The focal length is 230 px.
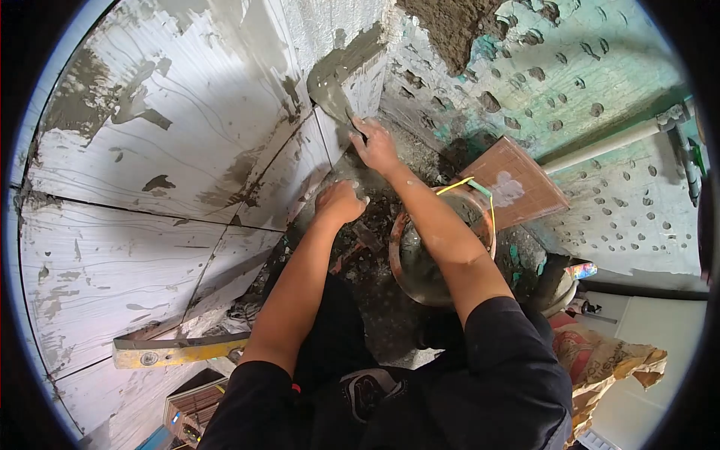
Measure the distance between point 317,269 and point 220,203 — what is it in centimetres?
18.0

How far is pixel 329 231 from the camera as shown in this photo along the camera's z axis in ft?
1.193

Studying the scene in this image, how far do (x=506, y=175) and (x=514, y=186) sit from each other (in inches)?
1.67

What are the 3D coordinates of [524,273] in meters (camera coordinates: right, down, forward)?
(0.634, 0.178, 0.726)

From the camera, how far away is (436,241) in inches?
14.27

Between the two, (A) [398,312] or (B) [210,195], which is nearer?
(B) [210,195]

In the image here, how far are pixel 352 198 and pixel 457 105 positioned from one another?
0.351 meters

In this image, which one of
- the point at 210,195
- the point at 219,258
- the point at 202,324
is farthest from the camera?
the point at 202,324

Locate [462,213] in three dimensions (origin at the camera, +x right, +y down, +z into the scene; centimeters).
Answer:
(27.6, -4.0, 59.5)

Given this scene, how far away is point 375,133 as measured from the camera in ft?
1.323

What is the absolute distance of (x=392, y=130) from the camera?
2.458ft

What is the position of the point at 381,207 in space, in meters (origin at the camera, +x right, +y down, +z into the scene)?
(0.062, -0.062, 0.713)

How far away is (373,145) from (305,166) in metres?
0.192

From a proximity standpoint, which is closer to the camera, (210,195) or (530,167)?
(210,195)

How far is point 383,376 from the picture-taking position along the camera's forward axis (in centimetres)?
31.0

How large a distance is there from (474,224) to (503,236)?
10.20 inches

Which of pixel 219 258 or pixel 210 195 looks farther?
pixel 219 258

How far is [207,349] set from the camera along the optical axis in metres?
0.313

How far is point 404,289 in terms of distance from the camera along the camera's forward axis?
0.525 meters

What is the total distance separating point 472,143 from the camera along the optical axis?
56.0 centimetres

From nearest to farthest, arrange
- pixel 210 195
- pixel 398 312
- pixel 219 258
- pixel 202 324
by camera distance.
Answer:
pixel 210 195
pixel 219 258
pixel 202 324
pixel 398 312

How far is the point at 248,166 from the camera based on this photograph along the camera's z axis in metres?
0.309

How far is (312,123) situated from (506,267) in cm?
80.4
